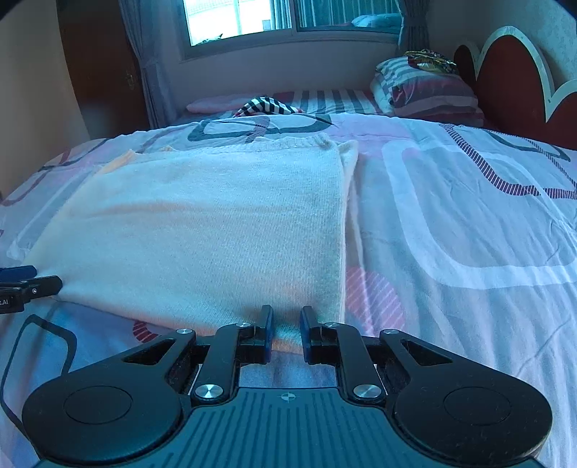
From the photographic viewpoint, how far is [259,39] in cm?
144.0

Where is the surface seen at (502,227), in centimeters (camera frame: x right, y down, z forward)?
(20.7, -2.1, 19.9)

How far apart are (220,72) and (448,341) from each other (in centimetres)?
205.6

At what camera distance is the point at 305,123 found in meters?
0.406

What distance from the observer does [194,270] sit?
0.192 metres

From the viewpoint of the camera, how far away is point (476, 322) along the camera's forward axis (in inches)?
5.56

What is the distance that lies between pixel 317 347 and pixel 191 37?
2.319 metres

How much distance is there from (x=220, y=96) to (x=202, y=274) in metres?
1.874

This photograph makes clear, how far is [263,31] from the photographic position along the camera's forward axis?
4.617 feet

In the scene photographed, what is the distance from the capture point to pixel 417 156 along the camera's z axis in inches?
11.81

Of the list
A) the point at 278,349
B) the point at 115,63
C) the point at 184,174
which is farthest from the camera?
the point at 115,63

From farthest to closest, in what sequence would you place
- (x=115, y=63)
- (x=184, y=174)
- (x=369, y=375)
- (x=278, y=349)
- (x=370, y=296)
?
1. (x=115, y=63)
2. (x=184, y=174)
3. (x=370, y=296)
4. (x=278, y=349)
5. (x=369, y=375)

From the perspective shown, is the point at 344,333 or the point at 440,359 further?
the point at 344,333

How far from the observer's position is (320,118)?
41.5 cm

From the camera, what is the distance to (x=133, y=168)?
0.334m

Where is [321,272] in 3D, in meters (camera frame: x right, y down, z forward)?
(0.021, 0.016, 0.179)

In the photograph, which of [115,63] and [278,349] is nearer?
[278,349]

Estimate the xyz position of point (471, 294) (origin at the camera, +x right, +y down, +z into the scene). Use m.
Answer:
(0.129, 0.032, 0.156)

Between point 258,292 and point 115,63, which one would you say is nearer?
point 258,292

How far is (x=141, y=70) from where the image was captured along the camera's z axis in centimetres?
145.2

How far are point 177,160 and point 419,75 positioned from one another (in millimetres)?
1257

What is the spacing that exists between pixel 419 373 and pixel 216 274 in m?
0.156
